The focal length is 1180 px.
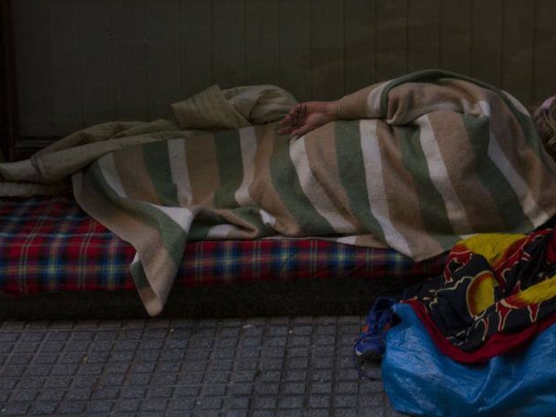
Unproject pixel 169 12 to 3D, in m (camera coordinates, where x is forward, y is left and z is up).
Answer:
(5.25, 0.48, 0.87)

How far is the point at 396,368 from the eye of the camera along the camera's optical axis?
370cm

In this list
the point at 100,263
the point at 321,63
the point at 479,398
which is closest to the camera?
the point at 479,398

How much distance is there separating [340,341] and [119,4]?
1944mm

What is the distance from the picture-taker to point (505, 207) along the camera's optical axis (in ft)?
14.6

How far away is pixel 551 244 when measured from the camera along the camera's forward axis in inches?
158

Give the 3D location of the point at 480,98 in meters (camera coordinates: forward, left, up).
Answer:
(4.56, -0.79, 0.43)

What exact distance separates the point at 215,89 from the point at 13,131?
3.17 ft

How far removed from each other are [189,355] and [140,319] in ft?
1.29

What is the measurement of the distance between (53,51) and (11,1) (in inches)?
11.0

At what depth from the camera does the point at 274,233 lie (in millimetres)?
4577

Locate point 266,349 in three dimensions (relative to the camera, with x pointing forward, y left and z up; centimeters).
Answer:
(421, 4, -50)

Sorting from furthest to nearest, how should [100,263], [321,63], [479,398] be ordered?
[321,63] → [100,263] → [479,398]

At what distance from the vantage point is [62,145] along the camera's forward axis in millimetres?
5039

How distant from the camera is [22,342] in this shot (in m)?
4.35

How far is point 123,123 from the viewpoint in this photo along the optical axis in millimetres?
5167

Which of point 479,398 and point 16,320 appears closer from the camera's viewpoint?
point 479,398

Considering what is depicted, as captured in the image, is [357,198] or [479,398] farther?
[357,198]

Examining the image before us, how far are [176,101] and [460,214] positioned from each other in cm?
155

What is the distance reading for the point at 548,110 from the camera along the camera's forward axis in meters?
4.60

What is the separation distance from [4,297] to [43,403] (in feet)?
2.51

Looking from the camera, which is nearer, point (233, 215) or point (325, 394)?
point (325, 394)

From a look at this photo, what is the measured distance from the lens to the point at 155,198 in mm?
4809
